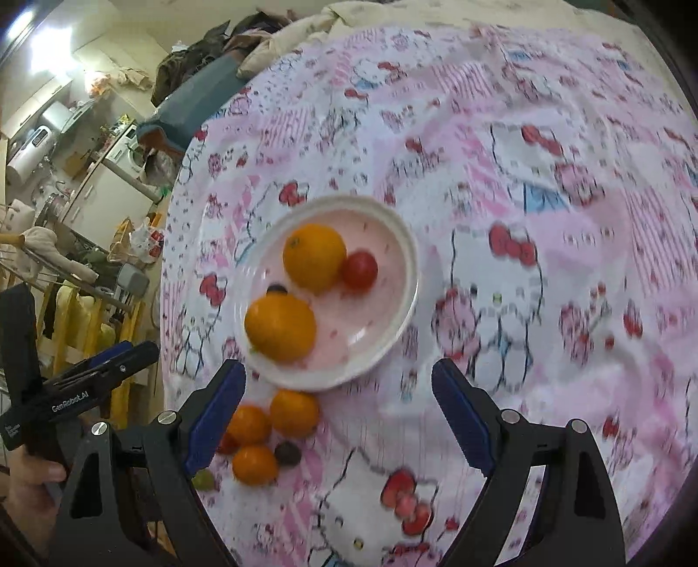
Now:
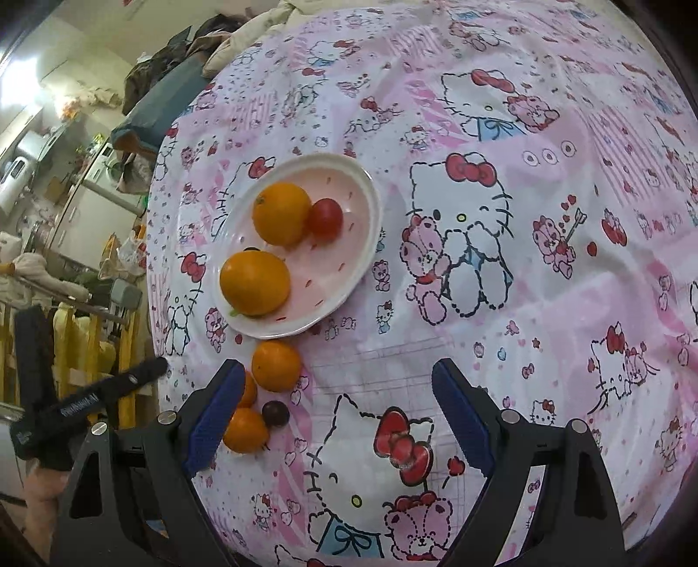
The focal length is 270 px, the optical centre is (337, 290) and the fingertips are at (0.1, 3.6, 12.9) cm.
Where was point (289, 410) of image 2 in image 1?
[301, 453]
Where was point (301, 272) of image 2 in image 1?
[327, 321]
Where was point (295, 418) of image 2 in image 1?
[307, 461]
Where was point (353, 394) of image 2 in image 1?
[367, 449]
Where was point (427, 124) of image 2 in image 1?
[473, 183]
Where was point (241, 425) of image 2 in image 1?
[252, 461]
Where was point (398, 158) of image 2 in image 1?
[440, 217]
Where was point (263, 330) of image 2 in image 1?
[284, 377]
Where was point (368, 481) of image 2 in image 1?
[371, 528]
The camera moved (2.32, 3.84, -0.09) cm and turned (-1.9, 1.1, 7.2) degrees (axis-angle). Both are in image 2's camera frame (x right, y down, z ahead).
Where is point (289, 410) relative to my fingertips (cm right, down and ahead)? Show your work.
Match in image 1: (301, 453)
Lens distortion: too large to triangulate
Estimated depth ~ 21.2 cm
Right of the camera ~ -4.2 cm
Down from the camera ~ 10.2 cm
From the fingertips = (right, down, depth) - fingertips = (-4.2, 10.2, 21.2) - (0.1, 3.6, 12.9) = (-4.3, 6.6, 8.3) cm
Would closing now pinch that exact spot? no
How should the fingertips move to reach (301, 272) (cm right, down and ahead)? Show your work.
Match in image 1: (327, 321)
Lens distortion: small
Corrected for the turn = (327, 321) rotated by (1.9, -1.1, -7.2) degrees = (325, 313)
Shift in y = 313 - 272 = 41 px
Pixels from centre = 313 - 290 = 23 px
Depth = (focal length * move down - pixels from centre * move ahead) / shift = (270 * 3.84 - 23 * (-0.09)) / 41 = (1036.8 - (-2.07)) / 41 = 1038.87 / 41 = 25.3 cm
Right of the camera = (x - centre x) * depth / focal length = (301 - 337) * 25.3 / 270 = -3.4 cm
Down from the camera = (y - centre y) * depth / focal length = (272 - 290) * 25.3 / 270 = -1.7 cm
From the fingertips = (right, down, depth) - fingertips = (-3.4, -1.7, 25.3) - (0.1, 3.6, 12.9) = (-3.5, -5.3, 12.4) cm
Would closing now pinch that exact spot? no
